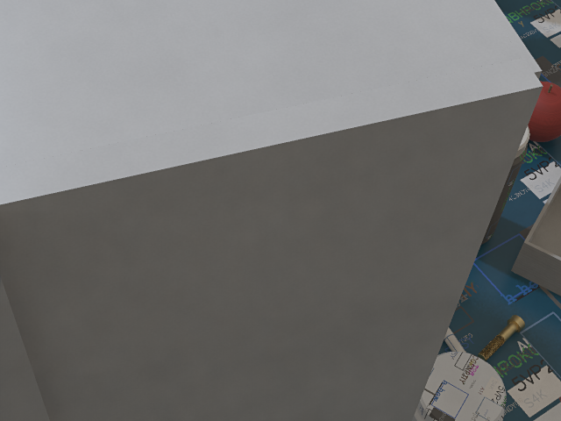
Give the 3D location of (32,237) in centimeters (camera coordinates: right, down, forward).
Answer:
(-7.8, 0.8, 29.9)

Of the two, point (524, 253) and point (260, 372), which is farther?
point (524, 253)

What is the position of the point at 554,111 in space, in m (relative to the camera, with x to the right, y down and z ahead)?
(0.292, -0.105, 1.011)

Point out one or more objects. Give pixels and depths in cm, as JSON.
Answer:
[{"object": "bolt", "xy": [502, 337], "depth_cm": 89.3}]

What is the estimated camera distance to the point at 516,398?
2.853ft

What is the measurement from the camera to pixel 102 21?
33.1 centimetres

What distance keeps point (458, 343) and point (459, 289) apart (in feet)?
1.567

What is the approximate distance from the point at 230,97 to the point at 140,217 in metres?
0.049

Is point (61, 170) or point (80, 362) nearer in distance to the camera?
point (61, 170)

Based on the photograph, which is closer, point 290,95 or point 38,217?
point 38,217

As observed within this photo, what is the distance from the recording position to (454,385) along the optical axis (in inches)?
29.30

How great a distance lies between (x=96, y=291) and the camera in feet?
1.098

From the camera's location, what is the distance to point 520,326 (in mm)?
900

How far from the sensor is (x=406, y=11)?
0.343 meters

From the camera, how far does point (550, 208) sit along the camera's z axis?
0.999m

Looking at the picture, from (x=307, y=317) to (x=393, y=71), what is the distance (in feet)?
0.406

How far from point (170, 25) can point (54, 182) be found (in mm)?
77

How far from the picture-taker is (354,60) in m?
0.326
